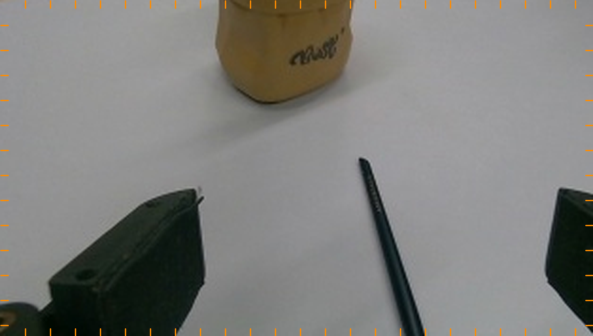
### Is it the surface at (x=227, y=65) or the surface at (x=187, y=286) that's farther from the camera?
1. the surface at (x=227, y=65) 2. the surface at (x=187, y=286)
1. the surface at (x=227, y=65)

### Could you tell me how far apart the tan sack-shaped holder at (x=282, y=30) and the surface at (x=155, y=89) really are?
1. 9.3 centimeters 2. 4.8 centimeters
1. 9.3 centimeters

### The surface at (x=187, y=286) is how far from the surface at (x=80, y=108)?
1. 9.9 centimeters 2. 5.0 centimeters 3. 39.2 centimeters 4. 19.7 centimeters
4. 19.7 centimeters

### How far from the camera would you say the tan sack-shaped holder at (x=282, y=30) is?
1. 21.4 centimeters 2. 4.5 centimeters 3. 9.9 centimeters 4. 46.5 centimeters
1. 21.4 centimeters

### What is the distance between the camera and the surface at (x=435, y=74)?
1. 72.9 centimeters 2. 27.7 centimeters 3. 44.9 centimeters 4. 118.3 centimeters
2. 27.7 centimeters

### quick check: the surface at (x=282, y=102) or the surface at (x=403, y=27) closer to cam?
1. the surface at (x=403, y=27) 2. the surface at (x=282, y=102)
2. the surface at (x=282, y=102)

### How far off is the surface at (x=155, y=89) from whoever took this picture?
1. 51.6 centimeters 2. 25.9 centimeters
2. 25.9 centimeters

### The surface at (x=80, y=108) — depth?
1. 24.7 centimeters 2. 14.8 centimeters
1. 24.7 centimeters

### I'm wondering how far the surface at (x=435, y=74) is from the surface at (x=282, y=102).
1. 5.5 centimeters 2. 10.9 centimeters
2. 10.9 centimeters

